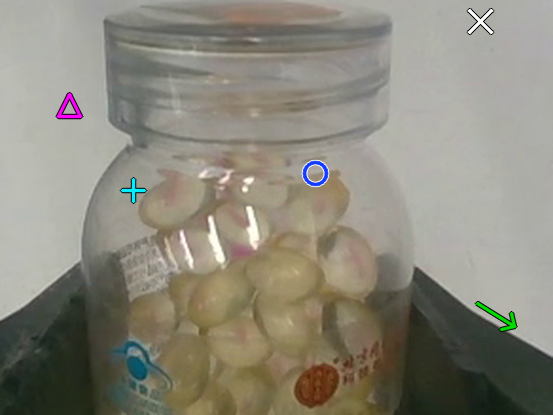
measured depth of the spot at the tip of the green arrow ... 38.8 cm
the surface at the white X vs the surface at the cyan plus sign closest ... the surface at the cyan plus sign
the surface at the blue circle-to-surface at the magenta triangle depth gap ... 33.2 cm
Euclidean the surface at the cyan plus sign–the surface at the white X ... 42.6 cm
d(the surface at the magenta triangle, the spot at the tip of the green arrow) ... 27.5 cm
